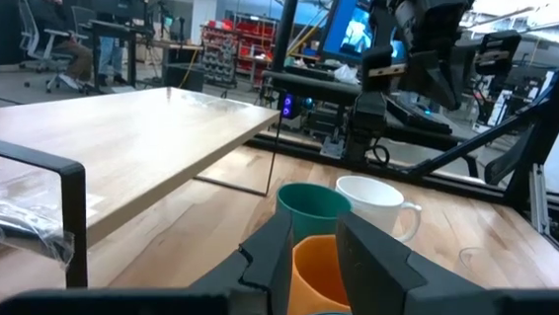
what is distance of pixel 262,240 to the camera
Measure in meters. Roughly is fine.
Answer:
Around 0.08 meters.
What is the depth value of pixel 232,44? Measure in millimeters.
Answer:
Around 3581 millimeters.
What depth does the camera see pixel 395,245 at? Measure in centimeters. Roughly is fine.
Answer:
Around 8 centimeters.
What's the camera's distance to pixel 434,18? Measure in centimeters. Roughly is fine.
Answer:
Around 37 centimeters.
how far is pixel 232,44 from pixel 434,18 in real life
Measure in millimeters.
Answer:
Around 3459 millimeters.
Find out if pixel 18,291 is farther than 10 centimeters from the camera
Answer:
Yes.
